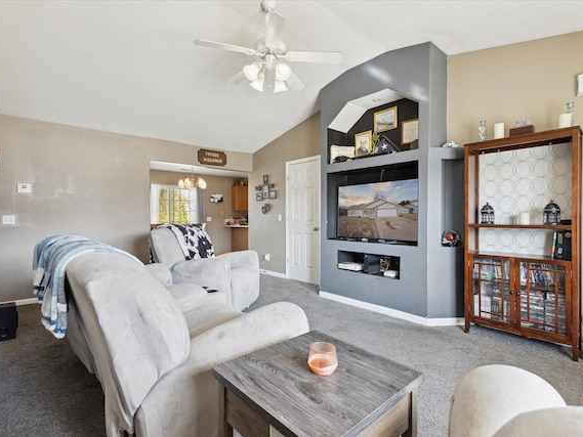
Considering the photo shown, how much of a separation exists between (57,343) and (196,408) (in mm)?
2222

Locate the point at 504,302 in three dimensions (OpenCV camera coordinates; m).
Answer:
(1.88, 0.74, 2.58)

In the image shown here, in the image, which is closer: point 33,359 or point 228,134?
point 33,359

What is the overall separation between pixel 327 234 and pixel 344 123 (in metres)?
1.55

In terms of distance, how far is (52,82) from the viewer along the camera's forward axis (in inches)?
130

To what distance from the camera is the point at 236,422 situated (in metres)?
1.01

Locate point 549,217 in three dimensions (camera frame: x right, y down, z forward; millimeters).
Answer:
(2201, -9, 2482)

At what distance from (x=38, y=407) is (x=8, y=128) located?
11.7 feet

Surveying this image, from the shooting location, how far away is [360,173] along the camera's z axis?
3.98m

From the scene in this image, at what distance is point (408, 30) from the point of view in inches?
110

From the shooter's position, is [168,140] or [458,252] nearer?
[458,252]

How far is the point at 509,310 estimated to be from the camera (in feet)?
8.34

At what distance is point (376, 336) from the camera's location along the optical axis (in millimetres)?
2726

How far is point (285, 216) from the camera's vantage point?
525 cm

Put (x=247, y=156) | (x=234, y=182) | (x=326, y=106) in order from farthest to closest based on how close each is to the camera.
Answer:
(x=234, y=182), (x=247, y=156), (x=326, y=106)

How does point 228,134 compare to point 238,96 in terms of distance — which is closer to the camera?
point 238,96

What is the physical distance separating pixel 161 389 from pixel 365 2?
2990mm

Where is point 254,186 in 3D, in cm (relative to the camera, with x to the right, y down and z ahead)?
(-72, -63, 589)

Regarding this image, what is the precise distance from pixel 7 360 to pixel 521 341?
13.8ft

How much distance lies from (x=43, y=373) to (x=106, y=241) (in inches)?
98.8

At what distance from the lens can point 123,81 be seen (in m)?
3.41

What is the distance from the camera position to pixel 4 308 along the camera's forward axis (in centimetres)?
271

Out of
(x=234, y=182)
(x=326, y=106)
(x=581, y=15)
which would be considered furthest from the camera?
(x=234, y=182)
